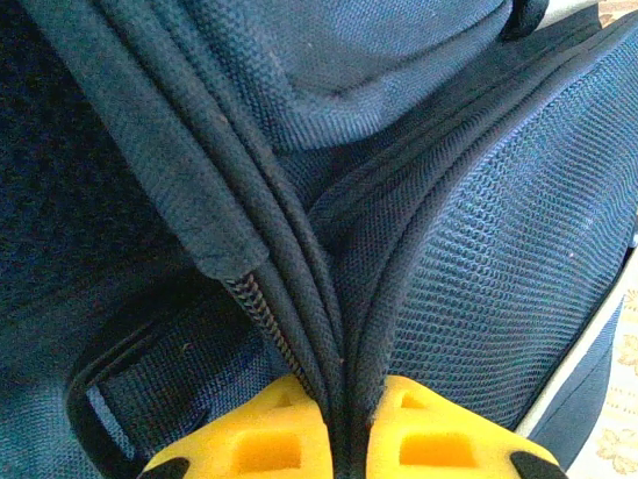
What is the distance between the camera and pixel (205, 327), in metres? 0.107m
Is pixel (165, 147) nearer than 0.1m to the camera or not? Yep
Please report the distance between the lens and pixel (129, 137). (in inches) 2.6in
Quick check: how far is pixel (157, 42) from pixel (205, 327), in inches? 2.6in
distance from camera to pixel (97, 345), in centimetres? 10.1cm
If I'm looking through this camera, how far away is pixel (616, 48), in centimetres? 15.5cm
